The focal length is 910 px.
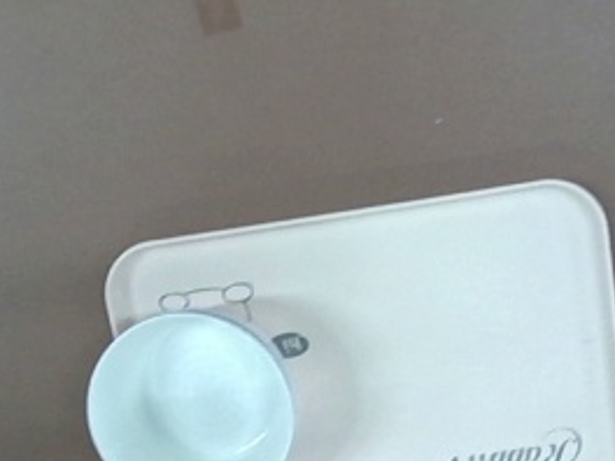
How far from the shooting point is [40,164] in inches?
22.28

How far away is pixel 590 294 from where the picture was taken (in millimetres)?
531

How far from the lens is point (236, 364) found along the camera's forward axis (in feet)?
1.801

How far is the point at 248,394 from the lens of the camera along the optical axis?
0.550 m

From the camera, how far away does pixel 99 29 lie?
55.0 centimetres

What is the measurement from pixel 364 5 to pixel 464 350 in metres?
0.213

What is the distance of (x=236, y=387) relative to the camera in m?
0.552

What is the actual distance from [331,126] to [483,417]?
0.202 metres

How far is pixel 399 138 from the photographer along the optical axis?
536mm

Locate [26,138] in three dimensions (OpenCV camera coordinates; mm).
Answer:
(-169, -55, 565)

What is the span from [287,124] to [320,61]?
0.136 ft

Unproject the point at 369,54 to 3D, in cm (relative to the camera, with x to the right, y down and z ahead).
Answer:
(3.7, -10.2, 53.1)

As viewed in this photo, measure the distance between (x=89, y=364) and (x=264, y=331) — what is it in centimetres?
11.6

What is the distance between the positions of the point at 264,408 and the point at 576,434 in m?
0.194

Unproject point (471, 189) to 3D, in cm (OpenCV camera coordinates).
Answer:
(9.8, -2.4, 53.4)

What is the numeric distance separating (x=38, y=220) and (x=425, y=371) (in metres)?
0.257

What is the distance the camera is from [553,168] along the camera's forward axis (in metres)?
0.527

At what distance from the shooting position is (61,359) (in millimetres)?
582
